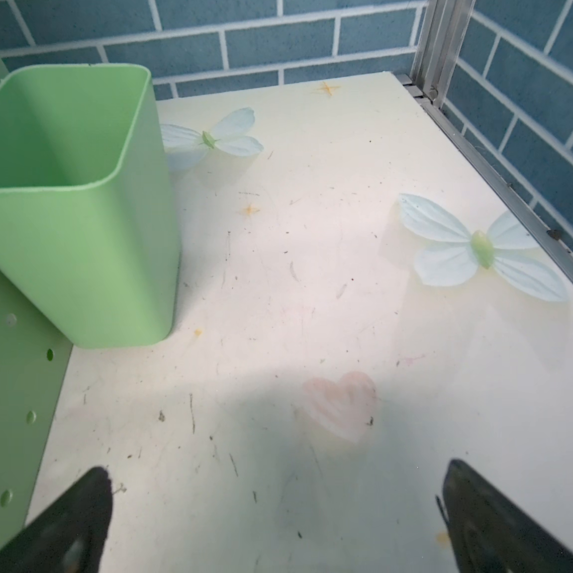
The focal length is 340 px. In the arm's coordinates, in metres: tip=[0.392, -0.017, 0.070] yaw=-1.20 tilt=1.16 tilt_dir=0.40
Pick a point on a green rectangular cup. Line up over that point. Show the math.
Green rectangular cup: at (74, 245)
Going straight down, the gripper lands at: (276, 517)
Gap right in the image ≈ -0.069 m
Gap up in the image ≈ 0.069 m
Image right, in the arm's axes = (cos(yaw), sin(yaw)) = (cos(-1.20), sin(-1.20)) = (0.362, -0.932)
Image up, in the arm's axes = (-sin(yaw), cos(yaw)) = (0.932, 0.362)
Move = gap right × image right + gap up × image up = -0.069 × (0.362, -0.932) + 0.069 × (0.932, 0.362) = (0.039, 0.089) m
New position = tip + move = (0.392, -0.017) + (0.039, 0.089) = (0.431, 0.072) m
Length of the move = √(0.039² + 0.089²) = 0.097 m
Already lined up (within 0.02 m)? 0.097 ≥ 0.02, so no
